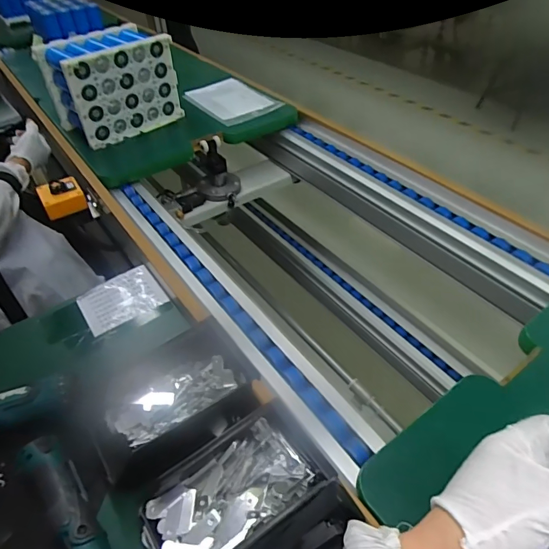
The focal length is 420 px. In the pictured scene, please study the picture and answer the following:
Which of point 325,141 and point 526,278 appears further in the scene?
point 325,141

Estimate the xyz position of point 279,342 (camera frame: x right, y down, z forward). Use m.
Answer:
(0.006, 0.090, 0.559)

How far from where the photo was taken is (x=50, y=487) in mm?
419

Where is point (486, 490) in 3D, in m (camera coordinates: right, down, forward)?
(0.132, 0.135, 0.263)

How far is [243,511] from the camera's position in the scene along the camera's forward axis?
0.38m

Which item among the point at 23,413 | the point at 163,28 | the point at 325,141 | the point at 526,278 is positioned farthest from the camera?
the point at 163,28

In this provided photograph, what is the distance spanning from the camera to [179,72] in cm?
128.3

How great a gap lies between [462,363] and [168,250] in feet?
2.27

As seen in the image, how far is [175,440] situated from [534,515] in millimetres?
318

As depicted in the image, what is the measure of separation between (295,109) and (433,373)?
700 mm

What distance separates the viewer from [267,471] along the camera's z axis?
1.330ft

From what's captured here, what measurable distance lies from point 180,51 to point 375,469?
4.248ft

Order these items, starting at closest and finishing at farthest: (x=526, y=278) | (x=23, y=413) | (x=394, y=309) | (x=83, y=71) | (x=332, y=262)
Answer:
(x=23, y=413), (x=526, y=278), (x=83, y=71), (x=394, y=309), (x=332, y=262)

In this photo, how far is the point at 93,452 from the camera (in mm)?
452

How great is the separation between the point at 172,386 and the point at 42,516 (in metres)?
0.17

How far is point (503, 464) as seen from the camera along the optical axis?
27.1cm

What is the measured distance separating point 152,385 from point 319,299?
0.76 meters

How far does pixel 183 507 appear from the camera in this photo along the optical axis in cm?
39.2

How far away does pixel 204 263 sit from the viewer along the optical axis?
68.1 centimetres

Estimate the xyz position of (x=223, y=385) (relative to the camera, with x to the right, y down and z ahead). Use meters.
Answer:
(-0.058, 0.126, 0.483)

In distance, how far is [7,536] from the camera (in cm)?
41.9

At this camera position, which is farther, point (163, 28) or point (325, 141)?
point (163, 28)

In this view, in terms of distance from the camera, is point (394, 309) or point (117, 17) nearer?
point (394, 309)
